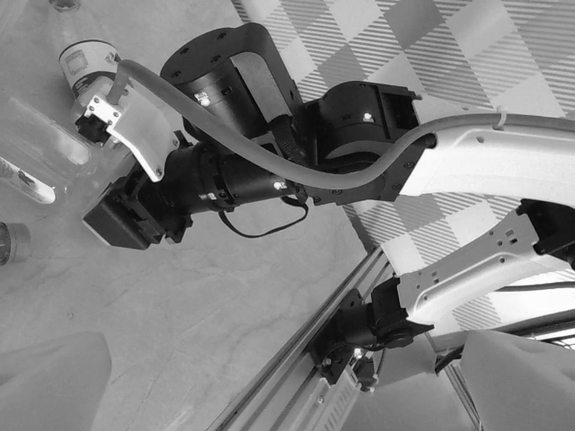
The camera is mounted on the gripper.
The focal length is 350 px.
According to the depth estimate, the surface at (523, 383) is 71 millimeters from the camera.
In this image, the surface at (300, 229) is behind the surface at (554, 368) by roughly 558 millimeters.
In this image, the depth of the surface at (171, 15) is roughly 604 millimeters.
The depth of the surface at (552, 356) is 73 millimeters.
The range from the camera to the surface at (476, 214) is 735 millimeters.
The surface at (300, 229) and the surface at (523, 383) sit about 556 millimeters from each other.
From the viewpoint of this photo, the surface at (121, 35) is 492 millimeters away.
